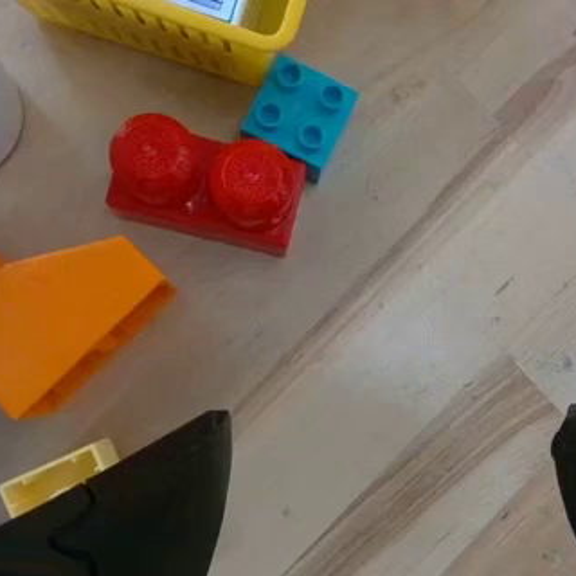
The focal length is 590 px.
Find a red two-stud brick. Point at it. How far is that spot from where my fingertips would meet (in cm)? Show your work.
Where the fingertips would meet: at (394, 431), depth ~ 11.0 cm
Red two-stud brick: at (213, 189), depth ~ 18.2 cm
Forward = object depth - fingertip depth = 18.2 - 11.0 = 7.2 cm
Right of the fingertips ~ -5.0 cm
Down from the fingertips ~ -6.3 cm
Distance = sqrt(forward**2 + right**2 + down**2) = sqrt(7.2**2 + (-5.0)**2 + (-6.3)**2) = 10.8 cm
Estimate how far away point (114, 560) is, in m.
0.063
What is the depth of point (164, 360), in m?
0.212
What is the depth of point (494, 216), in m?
0.230
